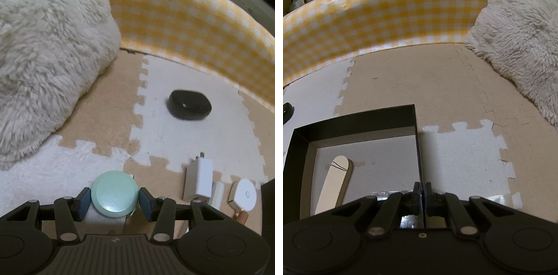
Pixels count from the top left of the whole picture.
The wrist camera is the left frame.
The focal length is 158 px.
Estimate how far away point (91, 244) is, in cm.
5.6
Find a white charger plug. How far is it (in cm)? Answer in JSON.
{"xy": [202, 177], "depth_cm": 15.7}
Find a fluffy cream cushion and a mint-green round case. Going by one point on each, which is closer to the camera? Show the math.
Fluffy cream cushion: pixel (20, 70), depth ≈ 11.6 cm
Mint-green round case: pixel (114, 193), depth ≈ 15.7 cm
Compare the depths: 11.6 < 15.7
Closer to the camera: fluffy cream cushion
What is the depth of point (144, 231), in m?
0.16
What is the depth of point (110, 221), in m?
0.16
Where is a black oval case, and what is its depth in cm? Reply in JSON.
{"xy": [189, 104], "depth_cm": 21.8}
